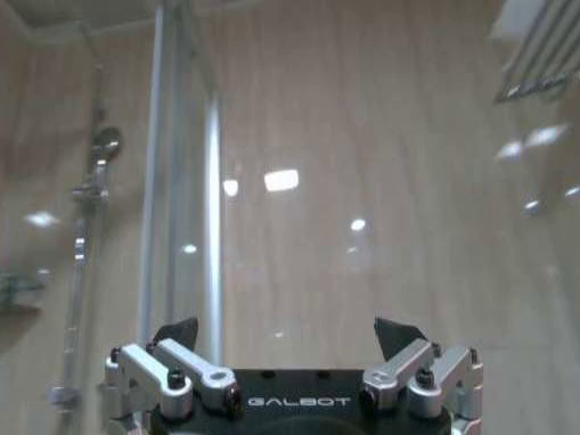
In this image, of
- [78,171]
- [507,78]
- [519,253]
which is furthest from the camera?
[78,171]

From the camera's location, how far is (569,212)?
1158 millimetres

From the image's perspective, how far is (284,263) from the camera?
1302 mm

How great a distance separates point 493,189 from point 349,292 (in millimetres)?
583

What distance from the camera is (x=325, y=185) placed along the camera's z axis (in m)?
1.374

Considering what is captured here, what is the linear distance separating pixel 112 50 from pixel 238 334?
1.130 meters

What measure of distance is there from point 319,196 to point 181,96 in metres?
0.551

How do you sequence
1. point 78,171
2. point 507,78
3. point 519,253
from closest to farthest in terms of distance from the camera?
point 507,78 → point 519,253 → point 78,171

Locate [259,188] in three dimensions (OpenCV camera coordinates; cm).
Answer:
(-11.8, -8.3, 138.6)

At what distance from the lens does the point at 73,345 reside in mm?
1246

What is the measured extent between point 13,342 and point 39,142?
0.624 meters

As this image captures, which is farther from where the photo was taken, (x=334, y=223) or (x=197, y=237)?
(x=334, y=223)

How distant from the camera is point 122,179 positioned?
1.428 meters

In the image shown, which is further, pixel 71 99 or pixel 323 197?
pixel 71 99

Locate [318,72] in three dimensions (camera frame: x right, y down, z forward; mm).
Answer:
(113, -446, 1507)

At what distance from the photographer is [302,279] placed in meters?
1.283

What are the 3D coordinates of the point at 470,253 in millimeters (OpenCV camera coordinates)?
(603, 90, 1280)

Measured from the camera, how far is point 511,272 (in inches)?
49.39

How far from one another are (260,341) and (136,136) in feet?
2.668

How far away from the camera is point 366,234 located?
131.6 centimetres

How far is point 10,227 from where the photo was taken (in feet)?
4.570

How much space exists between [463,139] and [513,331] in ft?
1.725

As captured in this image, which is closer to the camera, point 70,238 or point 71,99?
point 70,238
